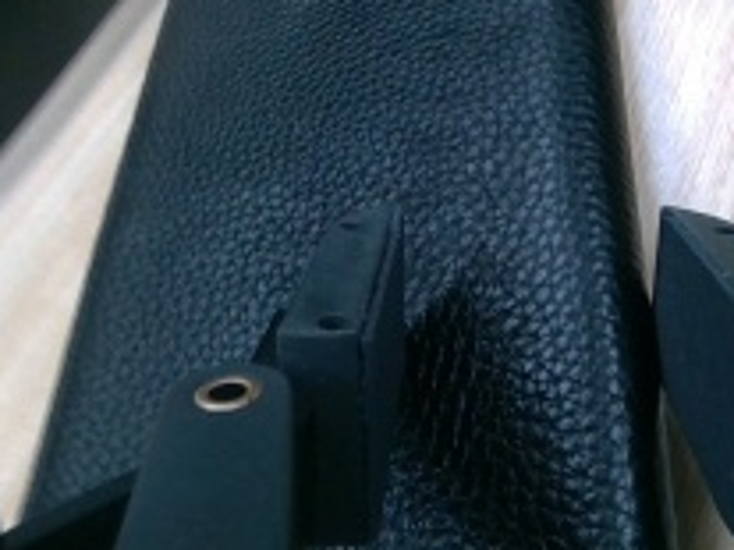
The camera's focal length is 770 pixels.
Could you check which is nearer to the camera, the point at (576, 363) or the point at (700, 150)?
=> The point at (576, 363).
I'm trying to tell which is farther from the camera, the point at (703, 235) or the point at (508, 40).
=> The point at (508, 40).
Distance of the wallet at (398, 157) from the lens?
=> 115mm.
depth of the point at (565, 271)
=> 93mm.
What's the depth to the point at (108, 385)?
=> 117mm.
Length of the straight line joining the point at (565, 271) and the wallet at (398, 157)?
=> 34mm.
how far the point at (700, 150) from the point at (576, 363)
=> 58mm.
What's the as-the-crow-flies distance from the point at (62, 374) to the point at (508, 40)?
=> 87mm.
